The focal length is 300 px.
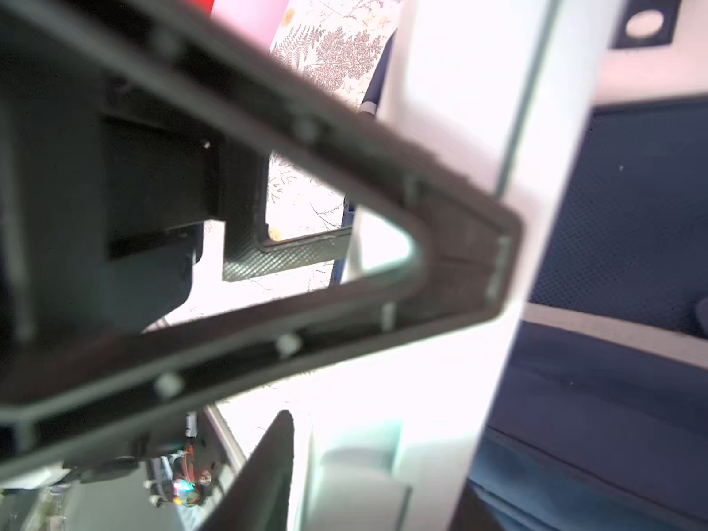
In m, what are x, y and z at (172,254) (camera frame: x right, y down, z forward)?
(-0.053, -0.003, 0.086)

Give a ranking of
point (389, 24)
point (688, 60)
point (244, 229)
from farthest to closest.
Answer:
1. point (389, 24)
2. point (688, 60)
3. point (244, 229)

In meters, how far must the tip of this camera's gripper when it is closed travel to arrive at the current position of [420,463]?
0.05

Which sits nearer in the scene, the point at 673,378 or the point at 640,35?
the point at 673,378

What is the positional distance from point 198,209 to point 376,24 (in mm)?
423

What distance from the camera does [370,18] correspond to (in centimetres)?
40.7

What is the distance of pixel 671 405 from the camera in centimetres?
10.5

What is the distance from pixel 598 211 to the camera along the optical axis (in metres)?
0.13

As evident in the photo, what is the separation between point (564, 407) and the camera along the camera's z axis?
0.12 m

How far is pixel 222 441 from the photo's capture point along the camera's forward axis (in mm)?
394

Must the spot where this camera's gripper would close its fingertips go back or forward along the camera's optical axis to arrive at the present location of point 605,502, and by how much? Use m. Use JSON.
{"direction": "forward", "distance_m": 0.025}

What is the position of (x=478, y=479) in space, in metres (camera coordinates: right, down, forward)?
(0.061, 0.098, 0.148)

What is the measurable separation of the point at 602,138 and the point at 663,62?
0.145 feet

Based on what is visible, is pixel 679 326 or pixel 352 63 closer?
pixel 679 326

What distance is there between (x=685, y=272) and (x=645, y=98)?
0.08 meters

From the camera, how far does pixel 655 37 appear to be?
0.14 metres

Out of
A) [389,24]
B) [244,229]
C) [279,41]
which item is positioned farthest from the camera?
[279,41]

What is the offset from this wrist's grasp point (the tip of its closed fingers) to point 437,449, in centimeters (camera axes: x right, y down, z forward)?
(1.6, -1.9, -4.4)

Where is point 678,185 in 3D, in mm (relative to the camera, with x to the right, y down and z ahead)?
(130, -30, 120)

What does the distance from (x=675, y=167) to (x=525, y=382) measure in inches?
4.04

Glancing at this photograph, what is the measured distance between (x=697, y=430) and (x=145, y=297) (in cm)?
17.5

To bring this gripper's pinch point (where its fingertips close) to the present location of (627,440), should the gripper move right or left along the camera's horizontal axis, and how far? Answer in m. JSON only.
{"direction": "right", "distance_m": 0.102}

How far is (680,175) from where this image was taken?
120mm

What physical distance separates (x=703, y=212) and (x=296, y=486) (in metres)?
0.17

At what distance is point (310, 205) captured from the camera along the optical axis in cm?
39.6

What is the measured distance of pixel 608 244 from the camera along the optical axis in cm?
13.1

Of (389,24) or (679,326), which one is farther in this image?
(389,24)
